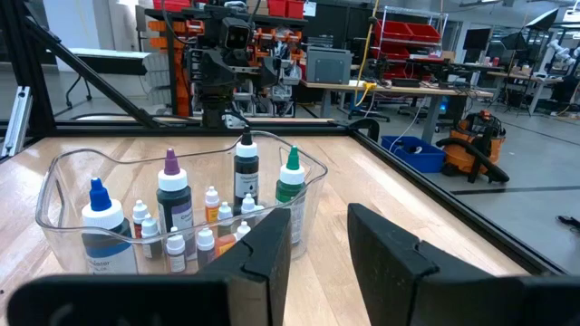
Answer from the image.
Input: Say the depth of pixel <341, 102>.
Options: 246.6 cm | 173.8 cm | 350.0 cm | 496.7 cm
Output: 350.0 cm
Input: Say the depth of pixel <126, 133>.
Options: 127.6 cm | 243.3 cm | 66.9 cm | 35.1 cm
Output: 66.9 cm
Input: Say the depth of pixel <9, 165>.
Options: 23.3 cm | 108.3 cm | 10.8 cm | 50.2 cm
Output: 50.2 cm
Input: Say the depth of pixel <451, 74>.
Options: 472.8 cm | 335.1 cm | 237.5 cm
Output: 335.1 cm
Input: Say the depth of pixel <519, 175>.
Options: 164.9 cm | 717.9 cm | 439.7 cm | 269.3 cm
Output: 269.3 cm
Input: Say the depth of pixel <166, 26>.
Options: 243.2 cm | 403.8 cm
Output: 243.2 cm
